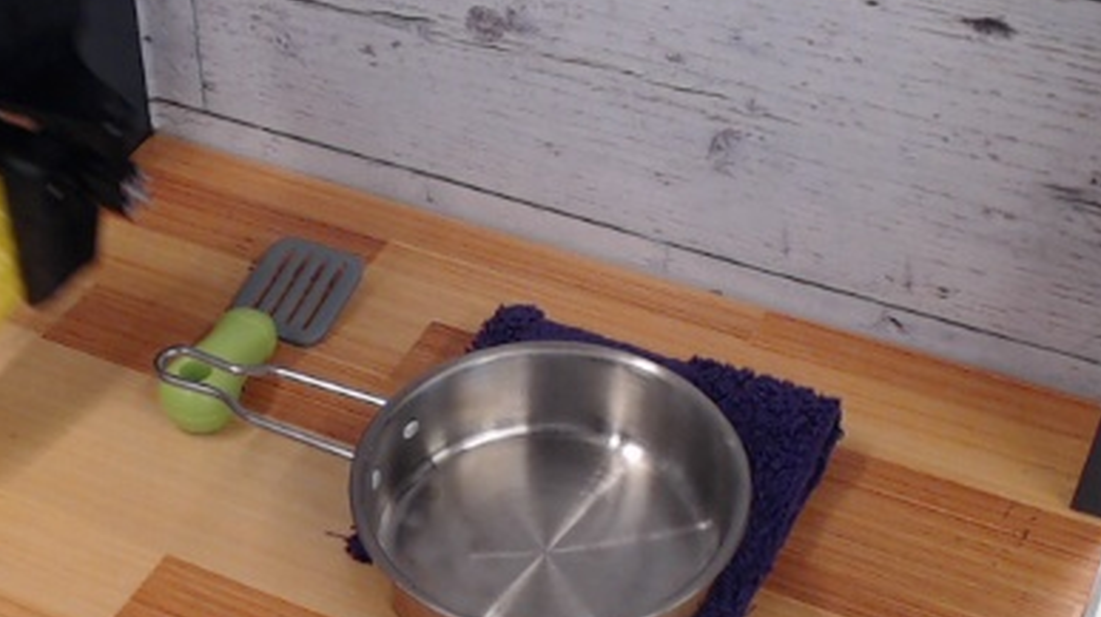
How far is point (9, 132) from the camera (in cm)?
47.3
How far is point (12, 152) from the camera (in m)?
0.47
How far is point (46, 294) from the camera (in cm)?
49.0
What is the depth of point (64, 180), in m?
0.47
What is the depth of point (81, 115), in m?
0.45
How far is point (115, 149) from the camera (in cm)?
45.4
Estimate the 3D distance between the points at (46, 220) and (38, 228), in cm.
0.5
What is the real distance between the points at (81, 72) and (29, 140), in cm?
2.4
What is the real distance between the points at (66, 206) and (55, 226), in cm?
0.6
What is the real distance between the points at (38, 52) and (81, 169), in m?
0.03
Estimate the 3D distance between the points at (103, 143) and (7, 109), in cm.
2.7
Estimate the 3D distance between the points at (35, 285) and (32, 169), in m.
0.04
